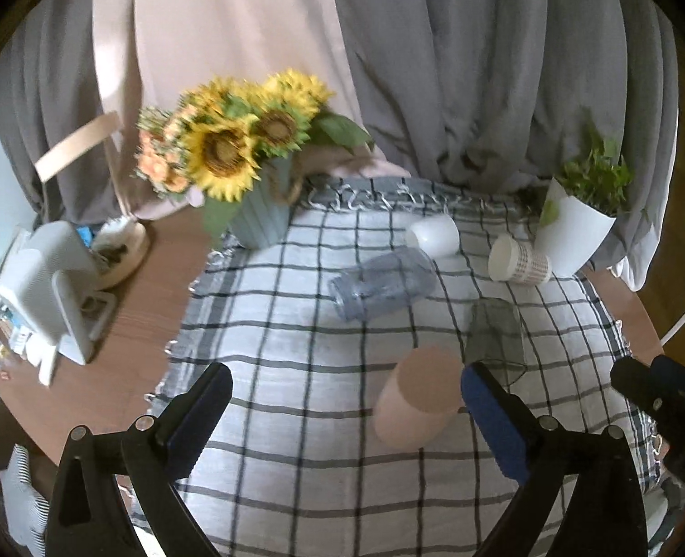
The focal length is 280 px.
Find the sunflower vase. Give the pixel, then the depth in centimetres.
(x=258, y=223), 40.7 centimeters

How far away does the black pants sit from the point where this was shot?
No black pants in this image.

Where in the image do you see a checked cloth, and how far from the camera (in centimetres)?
(x=304, y=477), 21.9 centimeters

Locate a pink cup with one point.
(x=417, y=397)

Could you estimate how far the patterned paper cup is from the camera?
34.7 centimeters.

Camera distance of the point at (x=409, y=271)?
32.6 centimeters.

